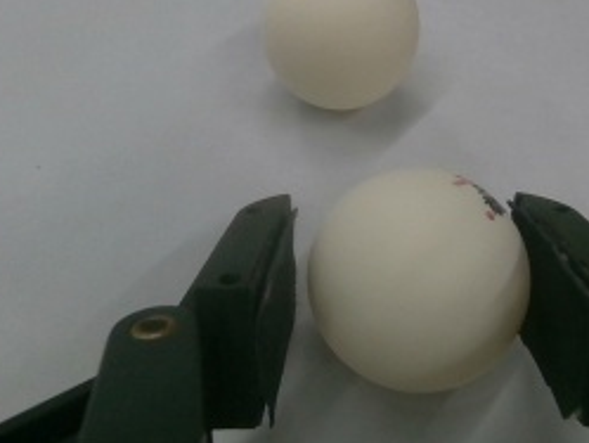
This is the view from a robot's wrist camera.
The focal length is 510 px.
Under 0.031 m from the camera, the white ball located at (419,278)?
No.

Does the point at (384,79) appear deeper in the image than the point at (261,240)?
Yes.

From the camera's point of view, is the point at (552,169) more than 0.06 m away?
Yes.

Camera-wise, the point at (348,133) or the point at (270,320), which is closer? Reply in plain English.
Out of the point at (348,133) and the point at (270,320), closest to the camera is the point at (270,320).

